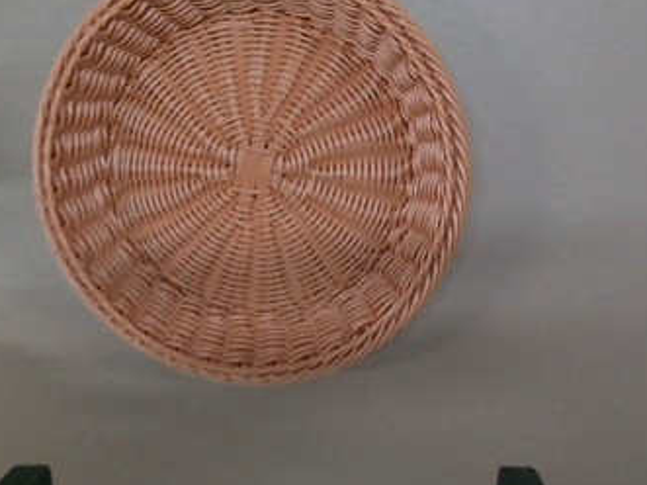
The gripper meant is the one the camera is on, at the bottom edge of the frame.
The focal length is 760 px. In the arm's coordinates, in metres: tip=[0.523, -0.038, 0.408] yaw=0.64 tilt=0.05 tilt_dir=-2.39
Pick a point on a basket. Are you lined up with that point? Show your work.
Basket: at (251, 130)
Spot straight below the gripper: (342, 216)
Offset right in the image ≈ -0.064 m
Offset up in the image ≈ 0.063 m
Image right, in the arm's axes = (cos(yaw), sin(yaw)) = (cos(0.64), sin(0.64)) = (0.802, 0.597)
Image up, in the arm's axes = (-sin(yaw), cos(yaw)) = (-0.597, 0.802)
Move = offset right * image right + offset up * image up = -0.064 * (0.802, 0.597) + 0.063 * (-0.597, 0.802) = (-0.089, 0.012) m
New position = tip + move = (0.523, -0.038) + (-0.089, 0.012) = (0.434, -0.026) m
Distance to move = sqrt((-0.089)^2 + 0.012^2) = 0.090 m
Lined up (within 0.02 m)? 0.090 >= 0.02, so no
